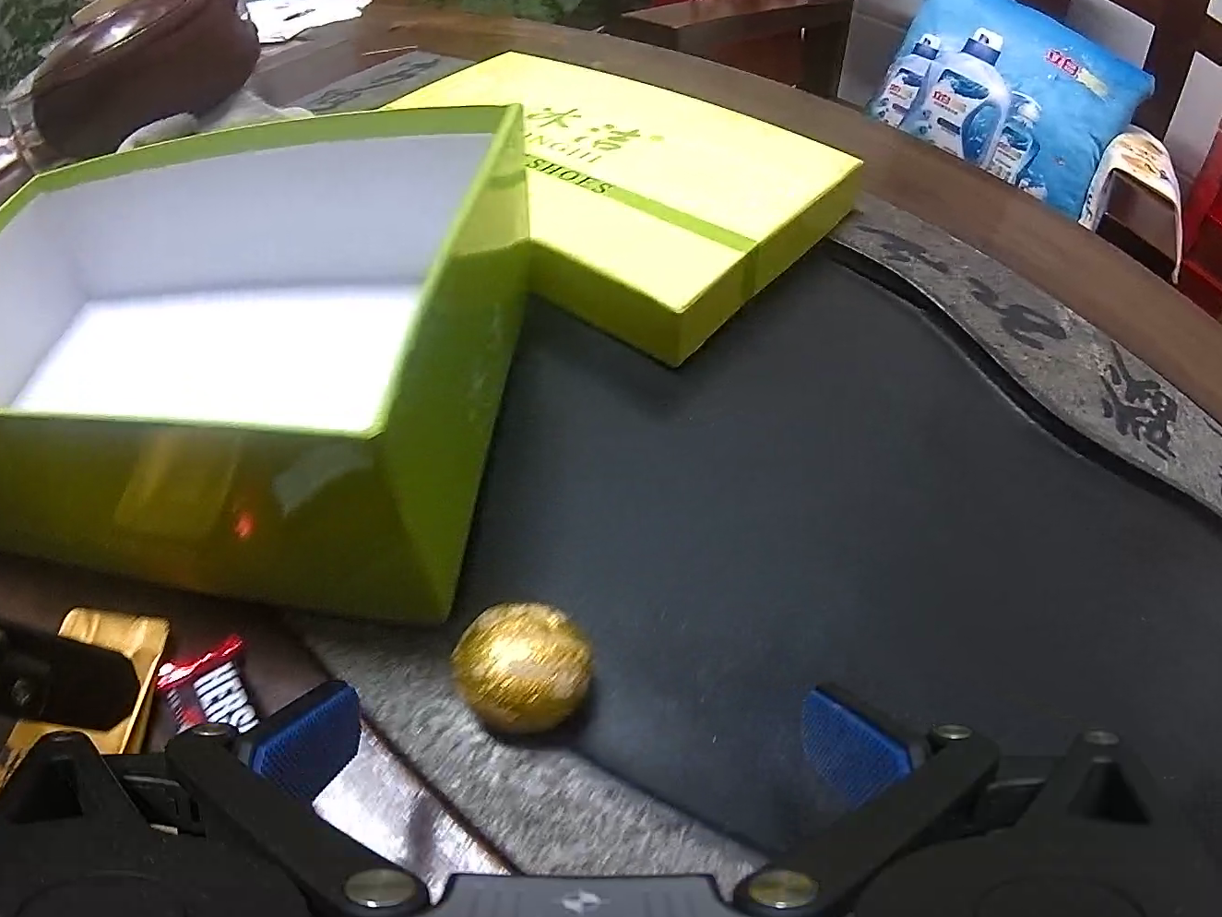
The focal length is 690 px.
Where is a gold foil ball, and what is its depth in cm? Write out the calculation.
Pixel: (524, 667)
Endpoints: (480, 614), (567, 719)
Span in the image = sqrt((567 - 480)**2 + (719 - 614)**2) = 136 px
Real span ~ 3.8 cm
Distance from the camera = focal length * real span / span in the image = 690 * 3.8 / 136 = 19.3 cm
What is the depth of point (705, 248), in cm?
28.5
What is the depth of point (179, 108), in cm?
43.6
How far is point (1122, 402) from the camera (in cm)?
27.2
